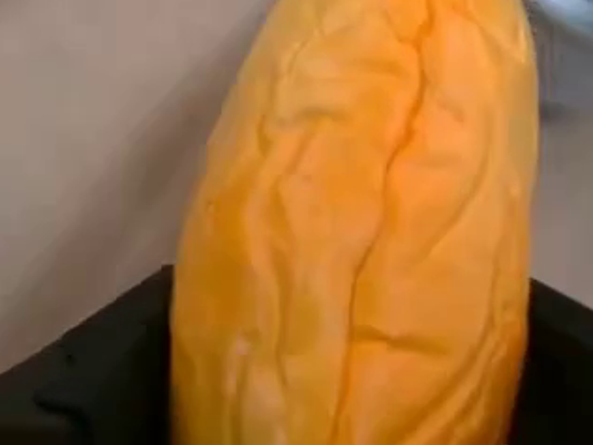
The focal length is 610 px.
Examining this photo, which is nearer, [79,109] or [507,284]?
[507,284]

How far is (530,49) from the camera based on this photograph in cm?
9.0

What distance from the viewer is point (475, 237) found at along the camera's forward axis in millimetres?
75

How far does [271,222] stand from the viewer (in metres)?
0.073

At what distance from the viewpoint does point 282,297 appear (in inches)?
2.78

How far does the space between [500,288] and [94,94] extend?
0.087 m

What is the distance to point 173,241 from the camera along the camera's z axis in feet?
0.394

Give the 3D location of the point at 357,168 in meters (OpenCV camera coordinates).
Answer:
(0.007, -0.007, 0.074)

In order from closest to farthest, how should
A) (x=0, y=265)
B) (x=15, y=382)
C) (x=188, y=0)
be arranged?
1. (x=15, y=382)
2. (x=0, y=265)
3. (x=188, y=0)

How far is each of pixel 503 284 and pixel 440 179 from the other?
1.5 centimetres

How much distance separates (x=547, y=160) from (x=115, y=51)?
109 millimetres

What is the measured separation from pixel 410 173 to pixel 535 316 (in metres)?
0.028

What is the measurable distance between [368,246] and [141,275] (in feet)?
0.196

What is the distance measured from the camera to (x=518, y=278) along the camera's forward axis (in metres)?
0.079

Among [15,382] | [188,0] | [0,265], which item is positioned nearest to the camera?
[15,382]

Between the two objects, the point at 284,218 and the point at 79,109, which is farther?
the point at 79,109

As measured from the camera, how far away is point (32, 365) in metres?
0.068

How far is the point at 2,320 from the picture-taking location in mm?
107

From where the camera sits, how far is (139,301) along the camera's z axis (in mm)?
88

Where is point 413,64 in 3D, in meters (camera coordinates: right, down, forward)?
(0.015, -0.020, 0.078)

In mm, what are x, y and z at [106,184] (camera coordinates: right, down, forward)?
(-38, -7, 118)

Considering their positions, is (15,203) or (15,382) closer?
(15,382)
